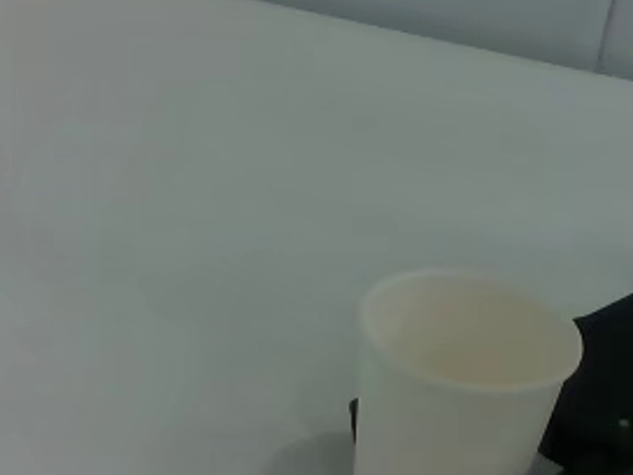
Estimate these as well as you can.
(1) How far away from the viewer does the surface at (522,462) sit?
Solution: Approximately 18in.
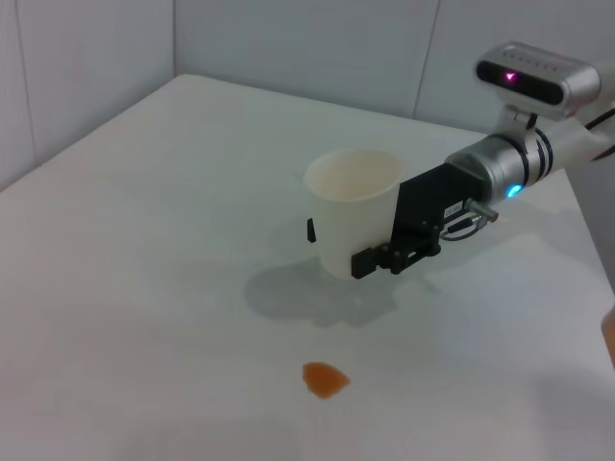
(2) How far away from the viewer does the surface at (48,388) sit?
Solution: Approximately 15in.
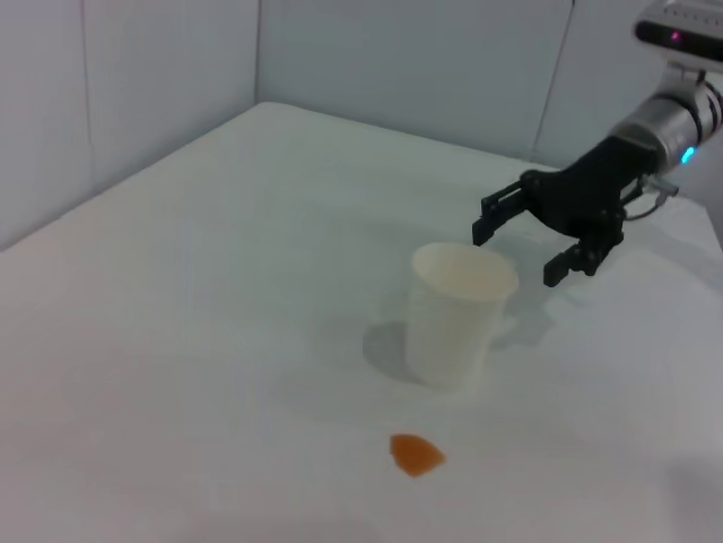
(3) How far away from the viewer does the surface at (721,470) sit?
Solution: Approximately 17in.
